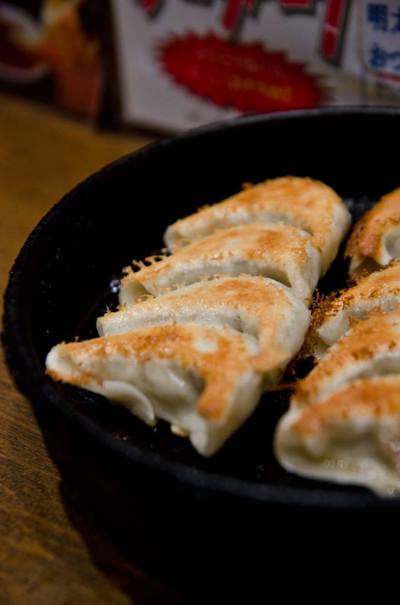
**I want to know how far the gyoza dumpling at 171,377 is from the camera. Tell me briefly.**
The camera sees the gyoza dumpling at 171,377 at a depth of 31.2 centimetres.

